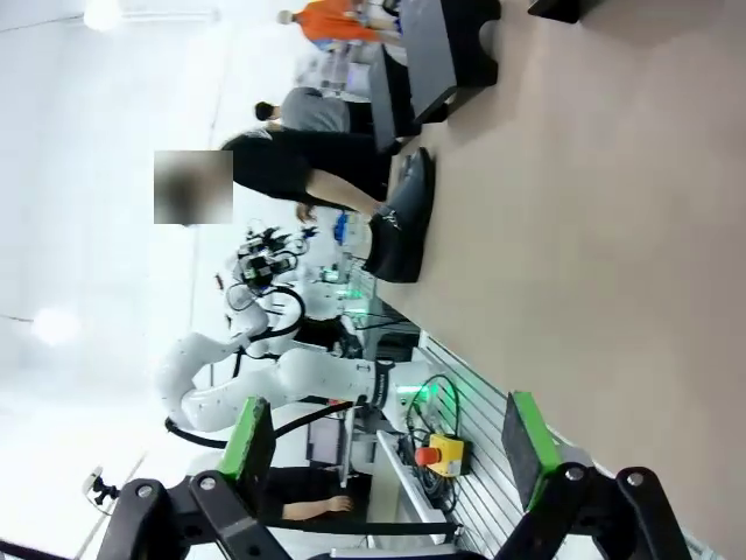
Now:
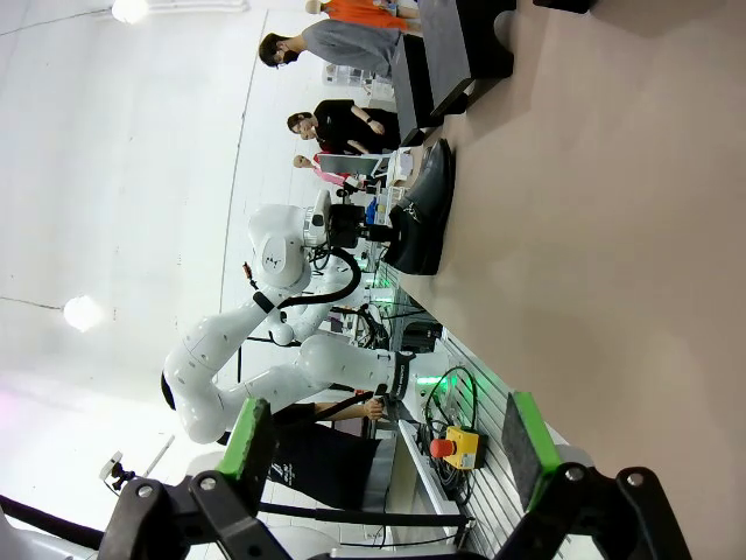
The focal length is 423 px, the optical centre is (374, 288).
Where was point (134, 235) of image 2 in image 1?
[103, 247]
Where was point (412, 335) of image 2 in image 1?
[386, 346]
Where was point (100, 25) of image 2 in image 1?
[72, 31]
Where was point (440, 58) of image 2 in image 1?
[422, 67]
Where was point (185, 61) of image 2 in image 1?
[156, 70]
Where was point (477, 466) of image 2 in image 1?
[463, 472]
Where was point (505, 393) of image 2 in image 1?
[492, 397]
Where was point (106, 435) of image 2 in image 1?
[79, 451]
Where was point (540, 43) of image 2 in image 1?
[527, 52]
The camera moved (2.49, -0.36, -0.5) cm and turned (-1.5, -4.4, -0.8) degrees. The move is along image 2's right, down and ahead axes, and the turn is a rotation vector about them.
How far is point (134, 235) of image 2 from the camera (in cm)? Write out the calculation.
Match in image 1: (103, 247)
Lens distortion: too large to triangulate
Estimated depth ≈ 431.9 cm
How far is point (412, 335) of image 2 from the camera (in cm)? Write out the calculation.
Match in image 1: (386, 346)
Lens distortion: small
Without the rotation = (386, 346) rotated by (1.5, 4.4, 0.8) degrees = (418, 335)
Shift in x = 418 - 412 = 6 px, too small to triangulate
Estimated depth ≈ 207.7 cm
